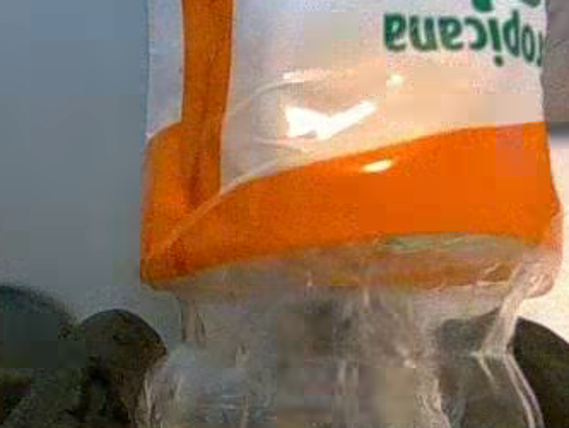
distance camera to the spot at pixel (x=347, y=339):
7.0cm
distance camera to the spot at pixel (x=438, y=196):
6.8cm
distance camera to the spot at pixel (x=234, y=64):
7.4cm
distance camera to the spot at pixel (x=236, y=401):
7.4cm
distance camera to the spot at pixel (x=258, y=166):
6.9cm
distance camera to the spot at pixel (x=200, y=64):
7.7cm
